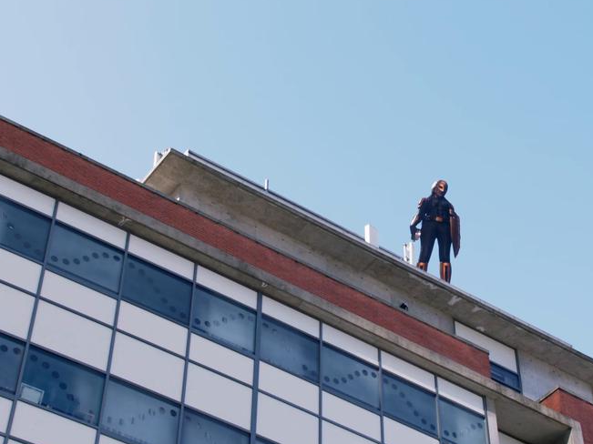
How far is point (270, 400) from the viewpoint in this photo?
93.9 feet

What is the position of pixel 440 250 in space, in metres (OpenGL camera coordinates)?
(4.51, -0.90, -41.12)

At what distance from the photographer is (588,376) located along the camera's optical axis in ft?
131

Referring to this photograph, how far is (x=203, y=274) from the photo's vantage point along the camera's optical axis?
3008cm

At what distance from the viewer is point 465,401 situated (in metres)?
32.8

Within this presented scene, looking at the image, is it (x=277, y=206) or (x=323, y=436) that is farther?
(x=277, y=206)

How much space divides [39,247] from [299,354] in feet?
21.8

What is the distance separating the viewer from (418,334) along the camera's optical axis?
33.8 m

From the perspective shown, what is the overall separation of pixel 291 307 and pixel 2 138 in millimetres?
7742

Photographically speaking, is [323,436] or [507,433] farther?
[507,433]

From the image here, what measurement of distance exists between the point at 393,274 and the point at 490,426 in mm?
6403

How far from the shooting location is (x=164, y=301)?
28707 mm

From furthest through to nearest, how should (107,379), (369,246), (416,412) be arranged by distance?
1. (369,246)
2. (416,412)
3. (107,379)

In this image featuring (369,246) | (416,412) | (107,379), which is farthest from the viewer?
(369,246)

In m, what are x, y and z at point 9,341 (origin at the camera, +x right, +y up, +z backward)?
(-5.50, -2.30, -25.34)

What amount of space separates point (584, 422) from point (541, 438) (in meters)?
1.34

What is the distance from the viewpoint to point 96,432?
25.3 metres

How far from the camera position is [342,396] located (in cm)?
3024

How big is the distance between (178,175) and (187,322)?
7.17 m

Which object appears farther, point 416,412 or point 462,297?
point 462,297

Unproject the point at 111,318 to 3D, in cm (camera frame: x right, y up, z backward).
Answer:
(-382, -201, -2727)

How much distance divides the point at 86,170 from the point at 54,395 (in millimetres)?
6536

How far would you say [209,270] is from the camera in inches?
1192
